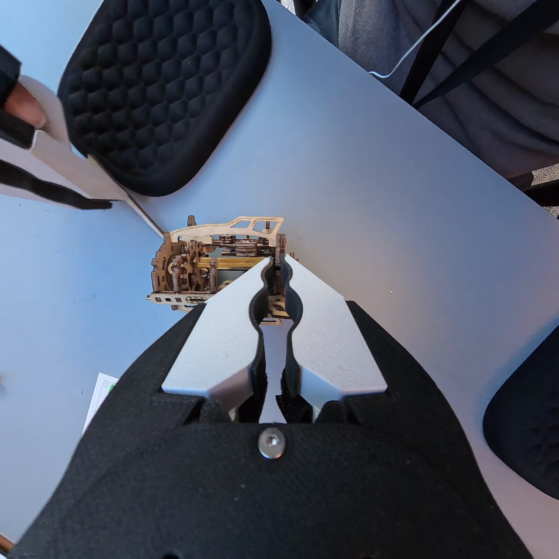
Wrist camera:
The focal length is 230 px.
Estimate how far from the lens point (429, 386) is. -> 2.5 in
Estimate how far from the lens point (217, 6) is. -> 7.0 in
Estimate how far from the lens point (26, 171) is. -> 5.5 in
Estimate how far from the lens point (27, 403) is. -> 9.2 in
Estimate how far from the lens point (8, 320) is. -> 8.9 in
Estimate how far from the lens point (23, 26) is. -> 7.9 in
